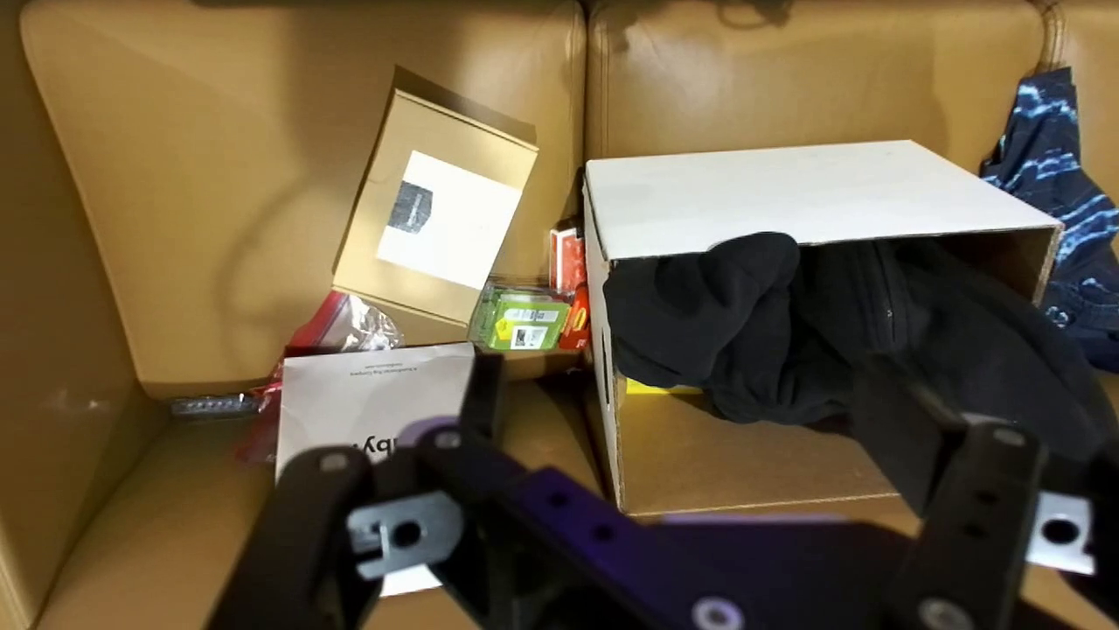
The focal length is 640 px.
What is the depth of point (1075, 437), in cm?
54.1
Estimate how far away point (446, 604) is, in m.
0.625
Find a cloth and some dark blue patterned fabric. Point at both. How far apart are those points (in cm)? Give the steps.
Cloth: pixel (752, 320), depth ≈ 57.8 cm
Dark blue patterned fabric: pixel (1032, 167), depth ≈ 83.3 cm
Gap in the image plane ≈ 48.0 cm
Depth gap = 83.3 − 57.8 = 25.5 cm
Distance = √(gap in the image plane² + depth gap²) = √(48.0² + 25.5²) = 54.4 cm
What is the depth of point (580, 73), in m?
0.732
